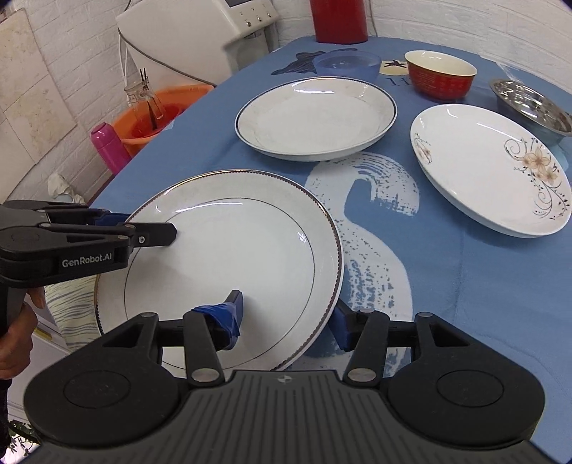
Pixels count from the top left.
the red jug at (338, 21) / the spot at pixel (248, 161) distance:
20.3 in
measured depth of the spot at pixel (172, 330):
3.3 in
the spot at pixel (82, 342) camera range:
7.1 in
